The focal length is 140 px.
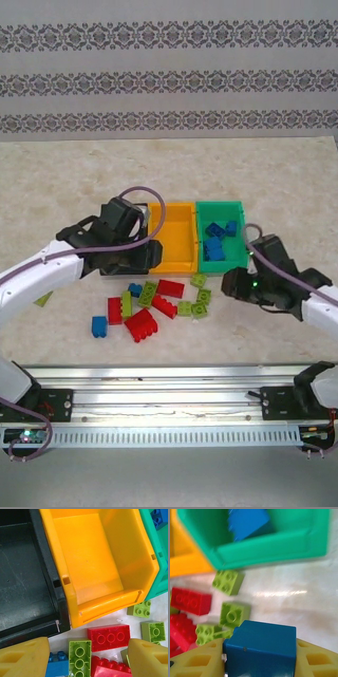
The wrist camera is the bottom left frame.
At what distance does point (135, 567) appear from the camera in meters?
0.20

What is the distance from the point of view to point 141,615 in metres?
0.23

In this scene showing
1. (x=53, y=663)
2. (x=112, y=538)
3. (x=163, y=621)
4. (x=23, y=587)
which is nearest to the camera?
(x=53, y=663)

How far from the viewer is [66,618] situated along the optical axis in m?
0.16

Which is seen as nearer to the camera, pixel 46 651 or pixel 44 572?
pixel 46 651

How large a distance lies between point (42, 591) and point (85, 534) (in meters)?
0.12

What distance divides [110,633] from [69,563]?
4.95 inches

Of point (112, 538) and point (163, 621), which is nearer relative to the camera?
point (112, 538)

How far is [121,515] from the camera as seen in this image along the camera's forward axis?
19.2 centimetres

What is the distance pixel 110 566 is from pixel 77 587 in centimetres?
7.0

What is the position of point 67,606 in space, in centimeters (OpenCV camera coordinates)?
(-1.8, 1.4, 14.7)

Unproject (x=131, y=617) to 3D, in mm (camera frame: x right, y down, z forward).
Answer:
(85, 43, 243)

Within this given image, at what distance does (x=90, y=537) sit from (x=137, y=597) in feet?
0.41

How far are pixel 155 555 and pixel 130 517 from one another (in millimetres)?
58

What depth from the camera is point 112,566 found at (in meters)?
0.24

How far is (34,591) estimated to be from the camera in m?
0.20

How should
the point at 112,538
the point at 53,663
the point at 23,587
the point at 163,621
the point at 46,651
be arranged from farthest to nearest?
the point at 163,621 → the point at 112,538 → the point at 23,587 → the point at 53,663 → the point at 46,651

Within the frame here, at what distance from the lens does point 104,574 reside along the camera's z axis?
234mm

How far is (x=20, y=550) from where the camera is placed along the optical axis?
205 millimetres

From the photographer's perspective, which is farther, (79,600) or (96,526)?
(96,526)

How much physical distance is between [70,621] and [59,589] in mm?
54

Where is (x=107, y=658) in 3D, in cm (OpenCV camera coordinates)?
(3.9, 10.6, 22.4)

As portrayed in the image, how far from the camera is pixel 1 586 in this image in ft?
0.63
